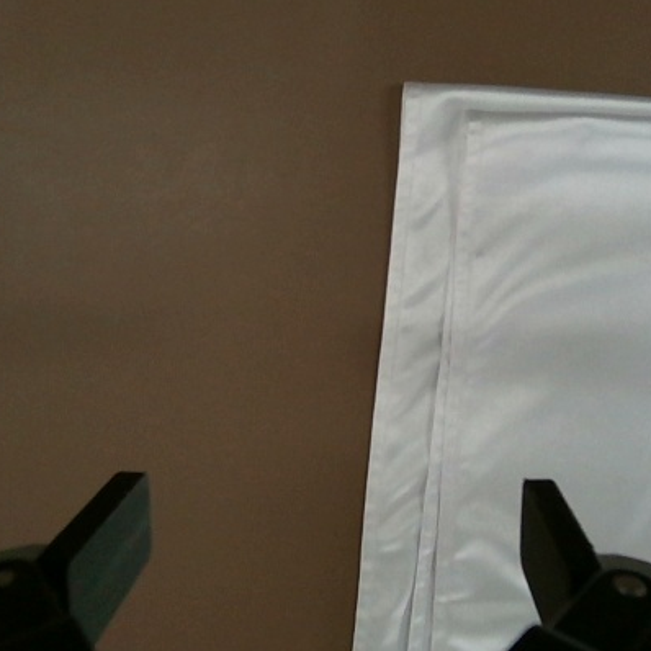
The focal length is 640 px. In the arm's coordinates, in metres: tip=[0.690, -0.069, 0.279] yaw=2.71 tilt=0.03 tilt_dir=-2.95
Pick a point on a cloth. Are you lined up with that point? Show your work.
Cloth: at (642, 290)
Spot straight below the gripper: (352, 329)
Gap right in the picture ≈ 0.204 m
Gap up in the picture ≈ 0.023 m
Picture right, in the arm's axes = (cos(yaw), sin(yaw)) = (cos(2.71), sin(2.71)) = (-0.908, 0.418)
Picture up, in the arm's axes = (-sin(yaw), cos(yaw)) = (-0.418, -0.908)
Move = gap right · picture right + gap up · picture up = 0.204 · (-0.908, 0.418) + 0.023 · (-0.418, -0.908) = (-0.195, 0.064) m
Target = tip + move = (0.690, -0.069) + (-0.195, 0.064) = (0.495, -0.005) m
Distance to move = √((-0.195)² + 0.064²) = 0.205 m
Lined up (within 0.02 m)? 0.205 ≥ 0.02, so no
